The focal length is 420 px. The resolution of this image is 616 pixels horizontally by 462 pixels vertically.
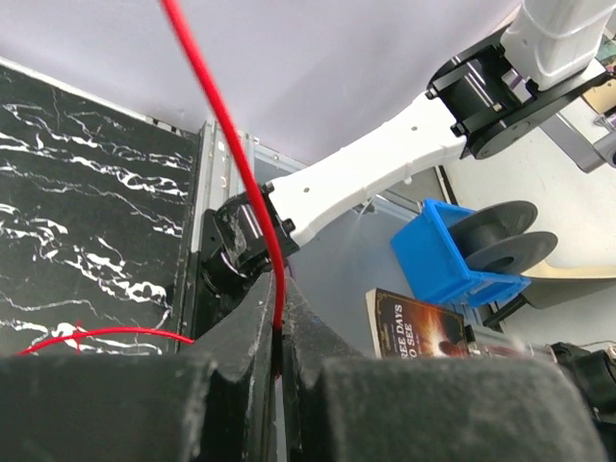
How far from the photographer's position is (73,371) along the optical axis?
0.032 m

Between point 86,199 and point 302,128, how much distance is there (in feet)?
1.235

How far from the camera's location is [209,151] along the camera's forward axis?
0.639m

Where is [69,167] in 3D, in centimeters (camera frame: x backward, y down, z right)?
(-48.1, -7.6, -28.6)

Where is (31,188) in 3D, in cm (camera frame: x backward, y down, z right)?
(-43.9, -4.7, -30.5)

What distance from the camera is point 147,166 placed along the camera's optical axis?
552mm

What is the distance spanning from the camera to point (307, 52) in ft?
1.973

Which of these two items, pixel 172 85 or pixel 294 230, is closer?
pixel 294 230

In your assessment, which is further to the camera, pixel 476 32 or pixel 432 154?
pixel 476 32

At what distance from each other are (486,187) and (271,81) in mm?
2427

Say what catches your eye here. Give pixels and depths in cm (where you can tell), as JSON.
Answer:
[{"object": "table", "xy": [99, 300], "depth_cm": 41.6}, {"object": "cable", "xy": [235, 144]}]

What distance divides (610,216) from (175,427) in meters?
2.560

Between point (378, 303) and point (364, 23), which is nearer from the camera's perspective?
point (364, 23)

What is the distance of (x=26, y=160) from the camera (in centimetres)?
45.4

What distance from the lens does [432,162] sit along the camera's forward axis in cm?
42.3

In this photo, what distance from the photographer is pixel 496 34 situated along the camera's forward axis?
1.334 ft

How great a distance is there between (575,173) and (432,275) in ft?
6.772

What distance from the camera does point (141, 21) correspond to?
0.534 metres
